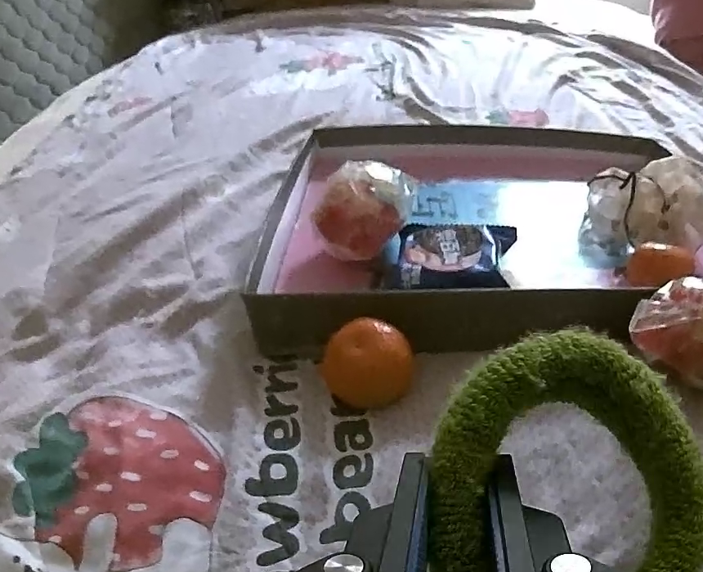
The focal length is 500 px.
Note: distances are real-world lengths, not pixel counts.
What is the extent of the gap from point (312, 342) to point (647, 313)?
160 mm

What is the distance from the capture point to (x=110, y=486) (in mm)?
192

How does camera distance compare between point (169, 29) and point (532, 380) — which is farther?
point (169, 29)

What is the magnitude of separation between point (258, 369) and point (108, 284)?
14.2cm

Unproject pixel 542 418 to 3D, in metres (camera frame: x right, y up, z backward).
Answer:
(0.081, -0.057, -0.200)

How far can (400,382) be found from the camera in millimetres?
214

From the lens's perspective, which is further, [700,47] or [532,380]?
[700,47]

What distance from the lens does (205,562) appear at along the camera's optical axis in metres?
0.165

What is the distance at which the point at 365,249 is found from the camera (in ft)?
0.920

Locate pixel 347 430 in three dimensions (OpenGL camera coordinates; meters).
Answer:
(-0.003, -0.061, -0.210)

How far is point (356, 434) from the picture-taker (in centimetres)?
20.9

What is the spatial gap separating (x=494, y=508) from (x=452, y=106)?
0.493 metres

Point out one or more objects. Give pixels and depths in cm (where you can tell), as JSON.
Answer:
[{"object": "bed", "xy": [160, 235], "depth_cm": 34.9}, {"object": "strawberry", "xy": [132, 474], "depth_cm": 19.5}, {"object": "round orange tangerine", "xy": [366, 361], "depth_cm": 21.2}, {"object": "fuzzy green ring", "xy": [643, 398]}]

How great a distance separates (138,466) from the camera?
198mm

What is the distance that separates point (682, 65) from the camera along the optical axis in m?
0.618

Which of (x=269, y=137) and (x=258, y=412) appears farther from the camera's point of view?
(x=269, y=137)

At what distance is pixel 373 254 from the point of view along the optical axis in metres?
0.285

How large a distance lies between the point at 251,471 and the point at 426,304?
0.107 m
